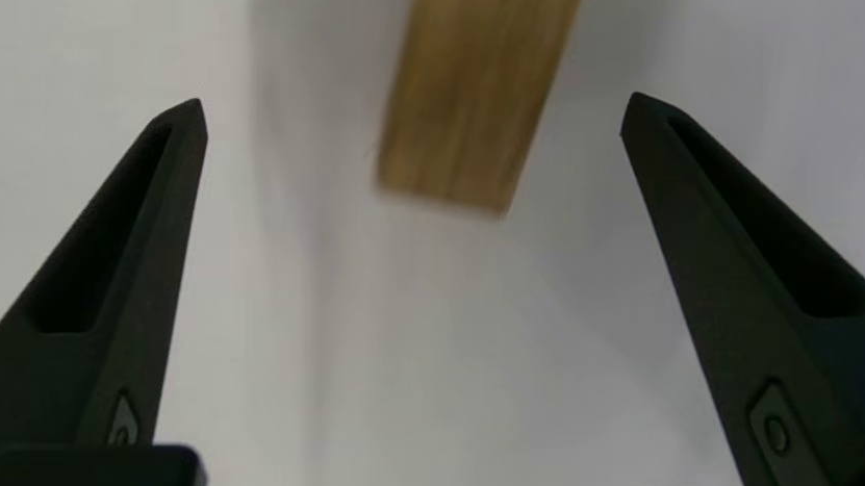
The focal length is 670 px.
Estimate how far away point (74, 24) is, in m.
0.154
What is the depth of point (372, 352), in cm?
19.9
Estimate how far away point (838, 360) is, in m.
0.071
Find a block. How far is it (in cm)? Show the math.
Pixel: (488, 48)
Endpoints: (405, 32), (557, 69)
Size in pixels = sqrt((557 - 405)^2 + (69 - 32)^2) = 156 px
True size: about 2.8 cm
Distance from the camera = focal length * true size / size in pixels = 670 * 2.8 / 156 = 12.0 cm
